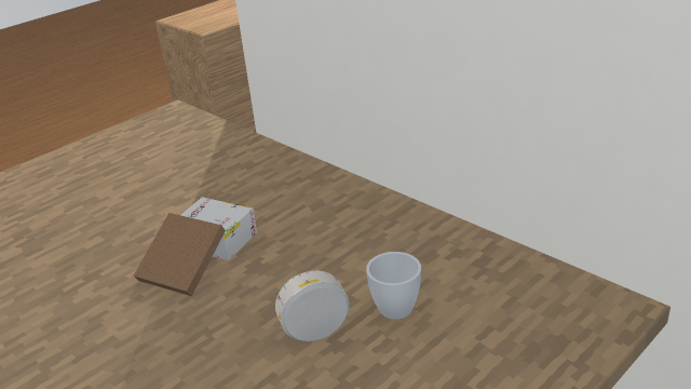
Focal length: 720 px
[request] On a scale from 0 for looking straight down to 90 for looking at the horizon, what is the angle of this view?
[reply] Approximately 59 deg
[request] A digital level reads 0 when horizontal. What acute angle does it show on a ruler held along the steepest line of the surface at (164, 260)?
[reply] Approximately 27 deg
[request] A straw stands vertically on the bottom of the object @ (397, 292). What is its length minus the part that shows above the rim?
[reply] Approximately 6.0 centimeters
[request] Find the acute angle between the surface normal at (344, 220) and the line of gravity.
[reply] Approximately 0 deg
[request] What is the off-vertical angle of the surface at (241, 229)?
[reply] Approximately 1 deg
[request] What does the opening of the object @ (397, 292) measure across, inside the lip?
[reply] Approximately 6.0 centimeters
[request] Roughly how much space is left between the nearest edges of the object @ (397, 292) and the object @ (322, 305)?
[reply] Approximately 3.2 centimeters
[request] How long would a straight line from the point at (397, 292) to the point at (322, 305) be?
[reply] Approximately 9.2 centimeters
